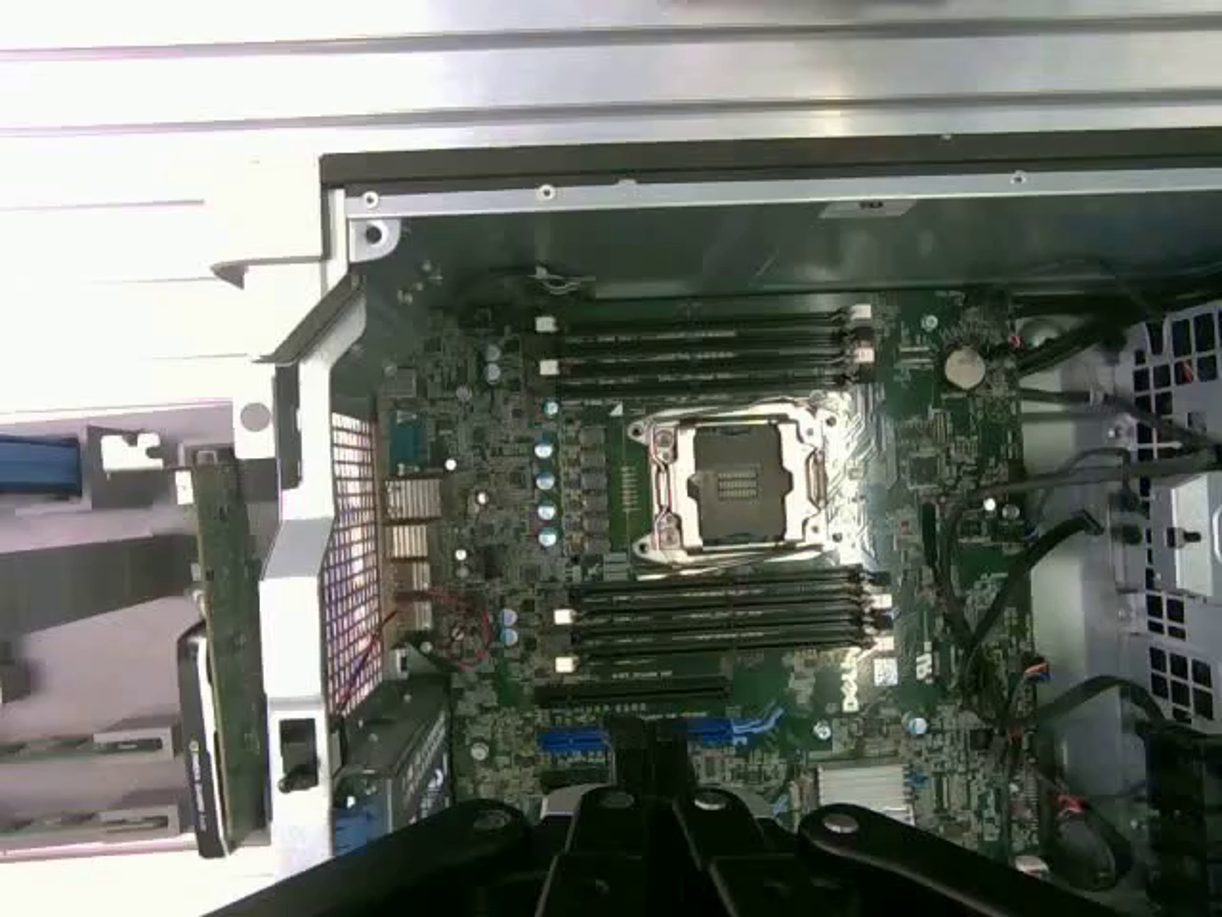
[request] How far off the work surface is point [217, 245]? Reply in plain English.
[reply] Its height is 16.2cm.
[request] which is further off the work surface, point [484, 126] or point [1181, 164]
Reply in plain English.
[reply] Point [1181, 164] is higher.
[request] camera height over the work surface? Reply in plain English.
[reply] It's 37.1cm up.
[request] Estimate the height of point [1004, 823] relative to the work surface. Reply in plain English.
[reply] Its height is 0.0cm.
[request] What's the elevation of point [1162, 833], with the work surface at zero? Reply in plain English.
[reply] Its height is 4.5cm.
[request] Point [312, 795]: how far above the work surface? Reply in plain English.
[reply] It's 15.7cm up.
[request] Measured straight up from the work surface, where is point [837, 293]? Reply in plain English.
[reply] It's 1.6cm up.
